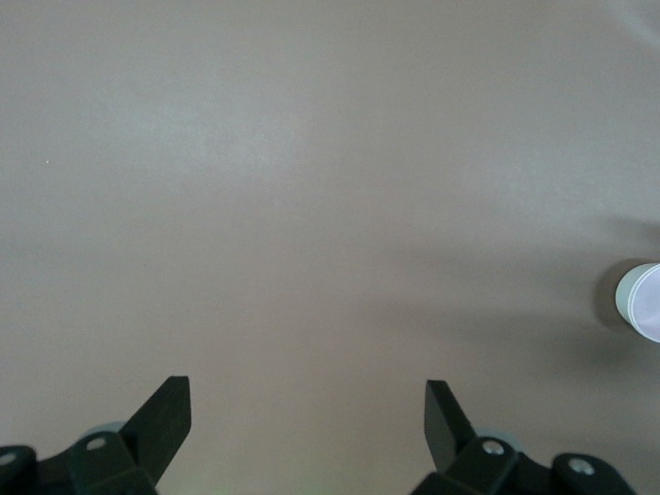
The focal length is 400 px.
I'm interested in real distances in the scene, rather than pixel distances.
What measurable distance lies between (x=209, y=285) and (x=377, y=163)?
317 mm

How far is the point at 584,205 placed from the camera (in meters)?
0.592

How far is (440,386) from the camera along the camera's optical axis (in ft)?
0.470

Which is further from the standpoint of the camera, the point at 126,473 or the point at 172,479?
the point at 172,479

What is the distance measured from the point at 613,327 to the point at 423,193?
0.367 meters

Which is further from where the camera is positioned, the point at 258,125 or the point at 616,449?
the point at 616,449

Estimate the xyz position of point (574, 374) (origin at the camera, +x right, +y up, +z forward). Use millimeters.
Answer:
(385, -196, 631)

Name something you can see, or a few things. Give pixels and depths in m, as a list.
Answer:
- pale bowl [640,301]: 0.569 m

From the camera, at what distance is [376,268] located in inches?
24.11

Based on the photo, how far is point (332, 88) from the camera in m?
0.574

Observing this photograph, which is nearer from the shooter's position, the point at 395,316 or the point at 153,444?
the point at 153,444

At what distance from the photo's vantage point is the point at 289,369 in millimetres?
640

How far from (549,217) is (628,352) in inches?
10.05

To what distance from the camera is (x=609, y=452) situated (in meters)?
0.647

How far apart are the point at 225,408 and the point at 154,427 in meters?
0.580

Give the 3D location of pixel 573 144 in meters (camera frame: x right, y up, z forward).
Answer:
(0.352, 0.157, 0.579)

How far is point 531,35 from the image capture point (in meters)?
0.558

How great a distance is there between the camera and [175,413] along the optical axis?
13.9 centimetres
